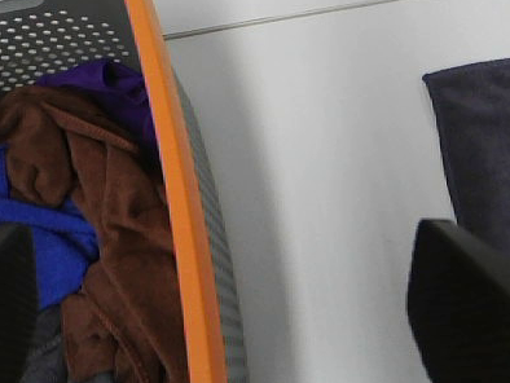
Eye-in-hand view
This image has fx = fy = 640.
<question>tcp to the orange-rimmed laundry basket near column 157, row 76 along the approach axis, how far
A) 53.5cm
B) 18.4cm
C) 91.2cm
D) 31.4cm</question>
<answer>B</answer>
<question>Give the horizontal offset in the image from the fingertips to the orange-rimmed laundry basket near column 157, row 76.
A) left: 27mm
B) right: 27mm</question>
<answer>A</answer>
